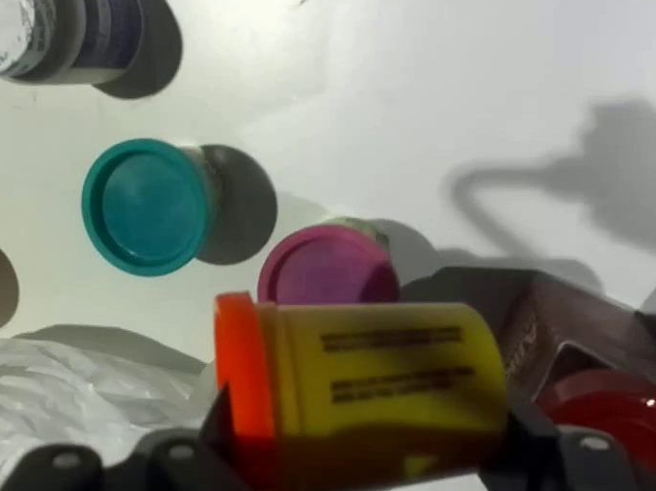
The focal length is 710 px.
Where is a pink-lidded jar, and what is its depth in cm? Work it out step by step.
Position in the image: (328, 264)
Edges: (263, 264), (391, 260)
Span in pixels = sqrt((391 - 263)**2 + (264 - 260)**2) = 128 px
Physical span ~ 4.5 cm
Distance from the camera = focal length * physical span / span in pixels = 710 * 4.5 / 128 = 25.0 cm
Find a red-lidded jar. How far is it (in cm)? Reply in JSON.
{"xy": [620, 416], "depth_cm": 18.3}
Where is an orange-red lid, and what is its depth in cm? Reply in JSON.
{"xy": [248, 389], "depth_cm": 14.1}
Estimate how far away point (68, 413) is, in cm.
33.8
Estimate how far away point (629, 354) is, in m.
0.22
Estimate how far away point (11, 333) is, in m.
0.36
